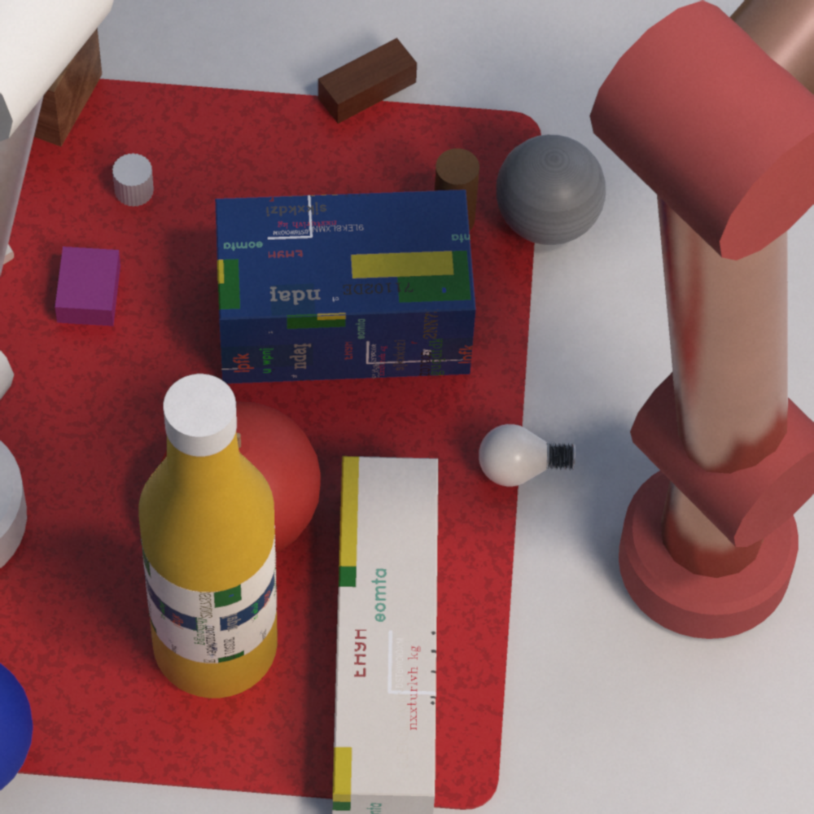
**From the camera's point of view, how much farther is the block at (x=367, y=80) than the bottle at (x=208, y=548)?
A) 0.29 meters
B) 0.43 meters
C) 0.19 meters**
A) 0.29 meters

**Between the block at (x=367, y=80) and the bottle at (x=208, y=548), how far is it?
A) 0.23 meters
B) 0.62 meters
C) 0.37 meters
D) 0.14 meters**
C) 0.37 meters

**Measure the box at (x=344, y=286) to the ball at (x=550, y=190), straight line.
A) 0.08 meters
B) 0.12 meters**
B) 0.12 meters

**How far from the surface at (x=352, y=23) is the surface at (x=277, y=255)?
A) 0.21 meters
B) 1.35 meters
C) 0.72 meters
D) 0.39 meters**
A) 0.21 meters

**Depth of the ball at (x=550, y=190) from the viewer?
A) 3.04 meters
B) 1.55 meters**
B) 1.55 meters

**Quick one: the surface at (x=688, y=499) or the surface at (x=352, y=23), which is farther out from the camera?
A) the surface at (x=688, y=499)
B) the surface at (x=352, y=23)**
B) the surface at (x=352, y=23)

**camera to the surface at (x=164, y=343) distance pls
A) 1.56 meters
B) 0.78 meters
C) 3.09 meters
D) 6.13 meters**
A) 1.56 meters

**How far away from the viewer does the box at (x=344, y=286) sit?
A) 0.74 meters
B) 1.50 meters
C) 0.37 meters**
B) 1.50 meters

